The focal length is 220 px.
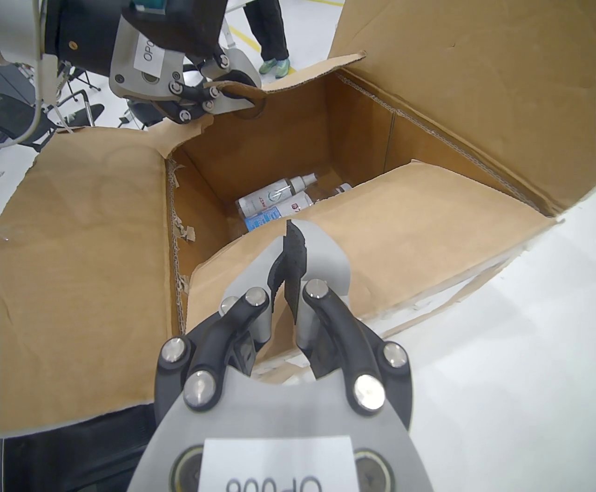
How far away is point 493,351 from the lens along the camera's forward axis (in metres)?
0.208

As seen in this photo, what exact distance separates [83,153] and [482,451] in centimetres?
47.0

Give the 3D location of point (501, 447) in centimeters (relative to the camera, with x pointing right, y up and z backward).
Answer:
(19.0, -18.5, -16.9)

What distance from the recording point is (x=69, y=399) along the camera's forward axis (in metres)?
0.103

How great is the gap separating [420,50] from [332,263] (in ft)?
0.680

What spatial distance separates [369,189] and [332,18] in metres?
3.571

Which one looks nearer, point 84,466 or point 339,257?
point 339,257

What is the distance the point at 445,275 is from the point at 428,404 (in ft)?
0.567

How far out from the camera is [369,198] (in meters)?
0.181

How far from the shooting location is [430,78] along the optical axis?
17.1cm

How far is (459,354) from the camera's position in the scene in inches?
8.49

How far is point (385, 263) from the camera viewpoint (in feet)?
0.432

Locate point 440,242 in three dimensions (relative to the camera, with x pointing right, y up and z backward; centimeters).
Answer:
(9.0, -0.2, -12.9)

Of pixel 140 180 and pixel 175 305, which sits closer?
pixel 175 305

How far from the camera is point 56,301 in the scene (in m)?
0.125

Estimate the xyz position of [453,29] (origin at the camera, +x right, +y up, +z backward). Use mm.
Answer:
(124, 157, -148)

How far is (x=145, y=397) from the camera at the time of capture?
0.112 meters

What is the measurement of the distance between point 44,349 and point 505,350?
0.367 meters

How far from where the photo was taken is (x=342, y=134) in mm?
324

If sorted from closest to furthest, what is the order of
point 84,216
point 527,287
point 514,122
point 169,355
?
1. point 169,355
2. point 514,122
3. point 84,216
4. point 527,287

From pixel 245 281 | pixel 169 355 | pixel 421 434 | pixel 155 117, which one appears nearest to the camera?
pixel 169 355

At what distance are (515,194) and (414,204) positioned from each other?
2.43 inches

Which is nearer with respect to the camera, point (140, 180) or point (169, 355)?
point (169, 355)
